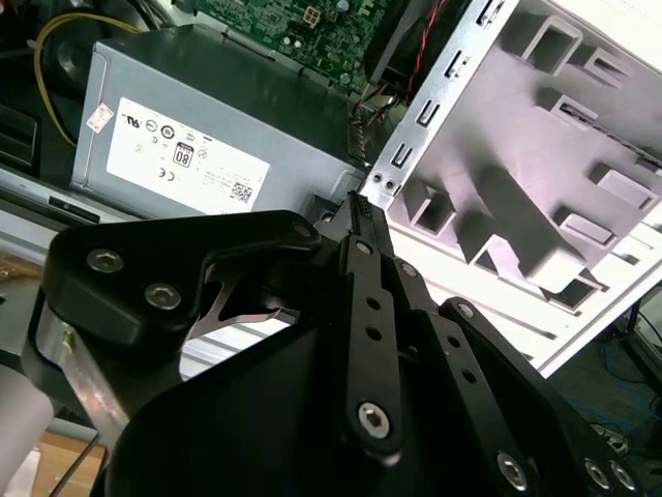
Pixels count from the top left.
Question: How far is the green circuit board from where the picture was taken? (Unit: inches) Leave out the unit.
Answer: 11.9

